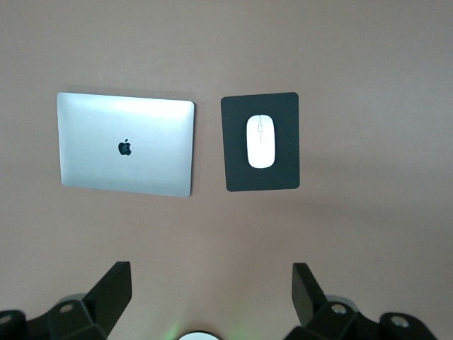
If only a small saucer is free to put one down on, which would fit on it more easily, the mouse or the silver laptop?
a. the silver laptop b. the mouse
b.
Sweeping your eyes across this photo in one direction, from which side, right or left, should you start so that the mouse is seen before the silver laptop?
a. right b. left
a.
From the camera's spot, on which side of the silver laptop should I tell someone to look for the mouse, right or left?
a. right b. left
a.
After setting the jaws for the silver laptop and then reaching for the mouse, is the jaw gap too narrow or too wide?
a. too wide b. too narrow
a.
